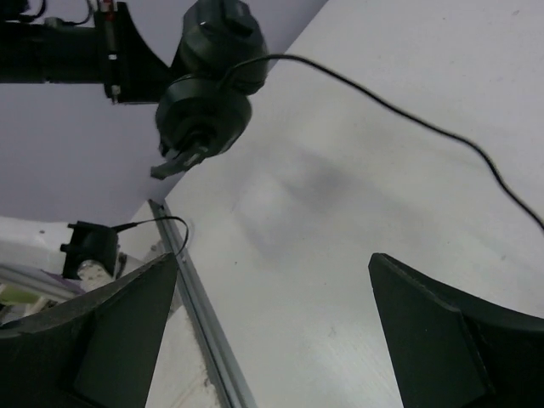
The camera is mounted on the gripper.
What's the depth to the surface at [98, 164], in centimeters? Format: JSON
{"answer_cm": 72.8}

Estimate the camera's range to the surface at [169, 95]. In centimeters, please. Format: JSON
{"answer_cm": 26.8}

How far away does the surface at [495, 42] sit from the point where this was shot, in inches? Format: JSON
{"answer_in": 15.5}

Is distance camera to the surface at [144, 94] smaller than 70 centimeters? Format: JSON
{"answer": true}

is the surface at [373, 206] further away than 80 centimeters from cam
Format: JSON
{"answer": false}

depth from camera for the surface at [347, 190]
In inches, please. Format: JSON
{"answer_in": 16.7}

